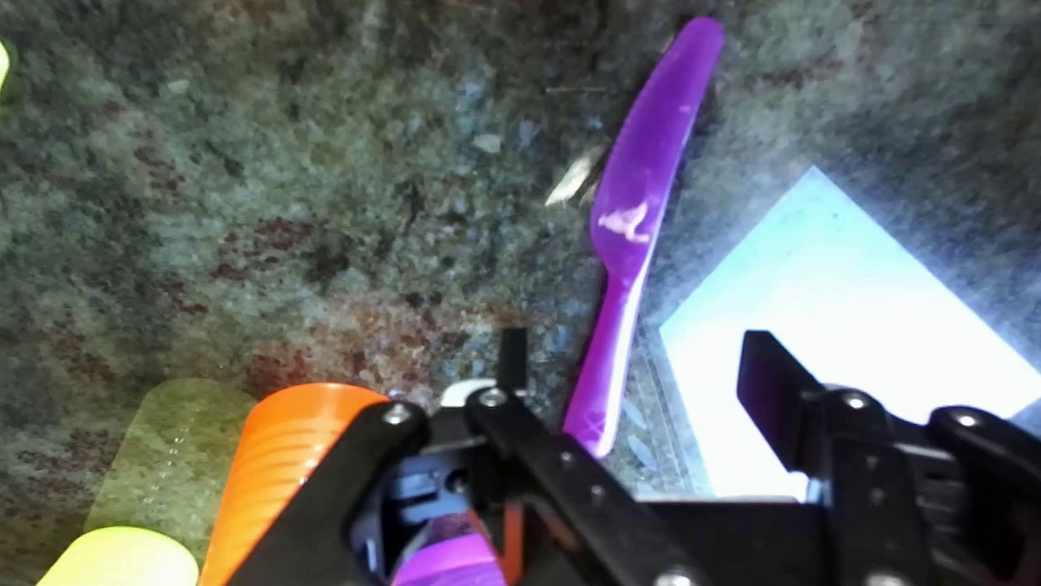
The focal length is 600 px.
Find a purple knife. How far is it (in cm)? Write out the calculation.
Position in the image: (629, 245)
Endpoints: (589, 220), (657, 239)
Apparent size = √((657 - 589)² + (239 - 220)²) = 71 px
Physical size ≈ 2.2 cm
Depth = focal length × physical size / apparent size = 600 × 2.2 / 71 = 18.6 cm
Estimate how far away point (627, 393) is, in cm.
24.5
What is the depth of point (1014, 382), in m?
0.249
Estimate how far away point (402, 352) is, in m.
0.225
